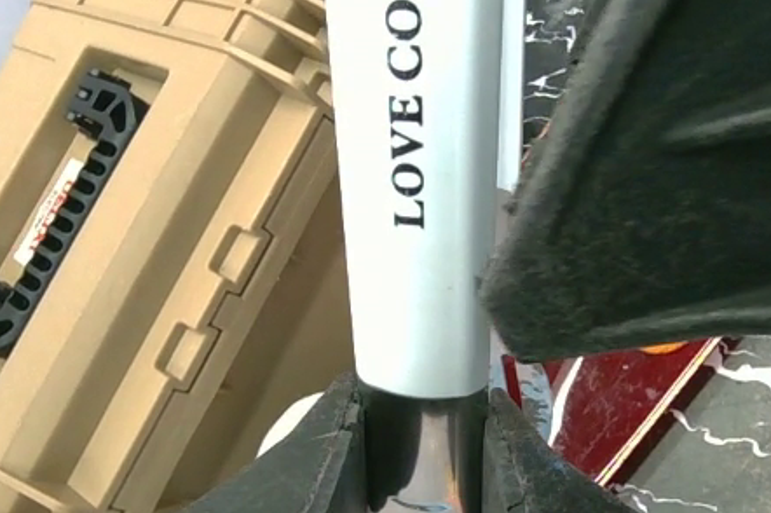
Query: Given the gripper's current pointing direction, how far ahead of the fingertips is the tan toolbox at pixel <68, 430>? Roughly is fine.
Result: 82 mm.
